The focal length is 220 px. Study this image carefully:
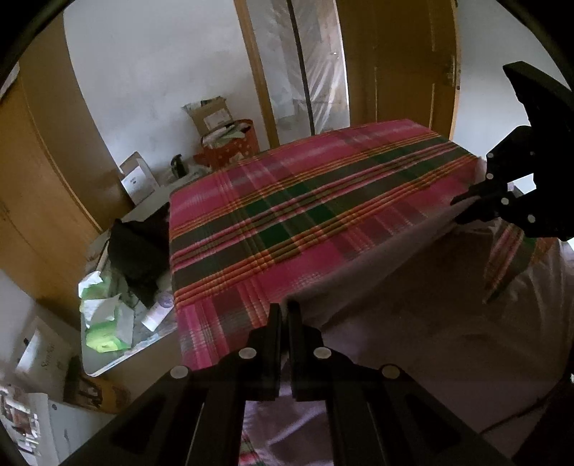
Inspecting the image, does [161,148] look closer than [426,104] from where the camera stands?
No

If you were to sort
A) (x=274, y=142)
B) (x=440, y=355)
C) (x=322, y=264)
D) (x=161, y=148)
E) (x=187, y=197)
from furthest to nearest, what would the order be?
1. (x=274, y=142)
2. (x=161, y=148)
3. (x=187, y=197)
4. (x=322, y=264)
5. (x=440, y=355)

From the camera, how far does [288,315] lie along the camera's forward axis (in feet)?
0.36

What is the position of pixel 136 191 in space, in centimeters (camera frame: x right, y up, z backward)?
(-84.2, 34.0, -101.3)

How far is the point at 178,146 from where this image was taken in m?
1.08

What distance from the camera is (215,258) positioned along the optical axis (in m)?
0.31

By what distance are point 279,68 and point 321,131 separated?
0.68m

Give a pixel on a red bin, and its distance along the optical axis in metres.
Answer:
[230,147], 0.978 metres

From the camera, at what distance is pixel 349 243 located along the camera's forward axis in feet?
0.93

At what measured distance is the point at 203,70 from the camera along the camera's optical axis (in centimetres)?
83.1

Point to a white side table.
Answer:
(104,366)

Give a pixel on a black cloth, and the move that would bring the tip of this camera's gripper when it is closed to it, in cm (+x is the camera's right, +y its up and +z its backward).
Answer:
(138,247), offset (-36.0, 4.5, -32.7)

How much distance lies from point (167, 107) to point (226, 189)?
986mm

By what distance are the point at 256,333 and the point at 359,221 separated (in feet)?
0.84

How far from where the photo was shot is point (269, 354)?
3.13 inches

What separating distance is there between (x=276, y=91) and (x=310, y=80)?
29.8 centimetres

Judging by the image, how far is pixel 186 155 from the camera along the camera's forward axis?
1.14m

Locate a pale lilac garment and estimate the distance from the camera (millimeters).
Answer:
[423, 308], 195 millimeters

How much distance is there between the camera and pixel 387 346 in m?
0.18

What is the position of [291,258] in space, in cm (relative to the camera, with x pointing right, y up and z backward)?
(0.9, -0.8, -28.5)

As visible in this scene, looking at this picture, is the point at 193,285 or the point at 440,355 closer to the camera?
the point at 440,355
